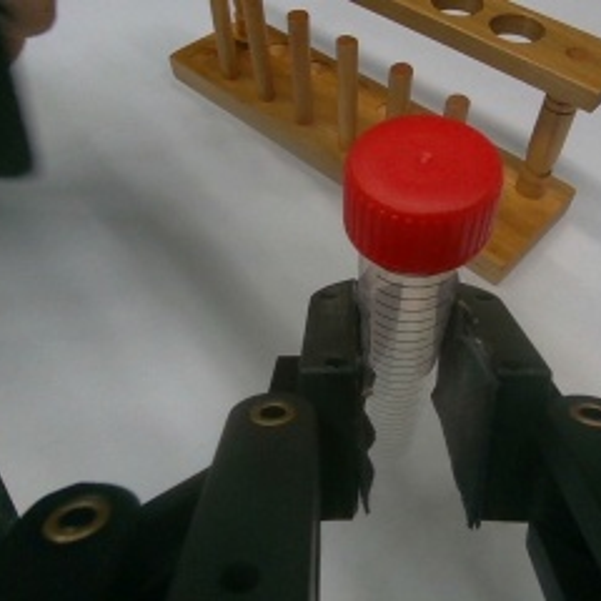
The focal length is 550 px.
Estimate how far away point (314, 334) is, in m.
0.085
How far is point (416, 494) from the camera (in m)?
0.196
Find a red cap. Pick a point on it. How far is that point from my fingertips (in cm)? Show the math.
Where the fingertips would meet: pixel (390, 331), depth ≈ 11.2 cm
Red cap: pixel (424, 166), depth ≈ 5.6 cm
Forward = object depth - fingertip depth = 5.6 - 11.2 = -5.6 cm
Right of the fingertips ≈ -0.1 cm
Down from the fingertips ≈ -2.0 cm
Distance = √(forward² + right² + down²) = √((-5.6)² + (-0.1)² + (-2.0)²) = 5.9 cm
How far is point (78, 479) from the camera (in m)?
0.196
